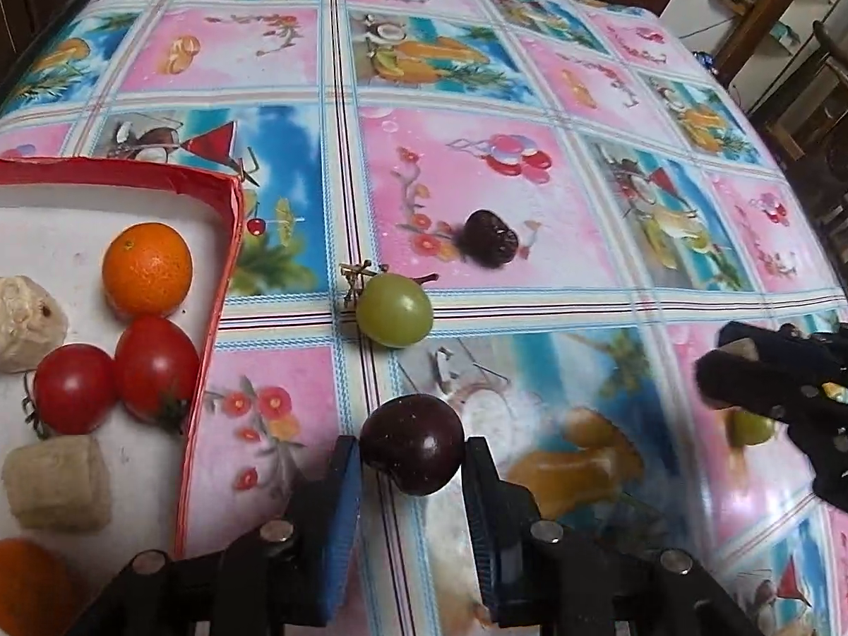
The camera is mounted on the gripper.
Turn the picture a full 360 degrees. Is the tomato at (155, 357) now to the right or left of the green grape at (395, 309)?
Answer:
left
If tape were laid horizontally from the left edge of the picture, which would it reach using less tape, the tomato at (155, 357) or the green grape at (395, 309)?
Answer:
the tomato
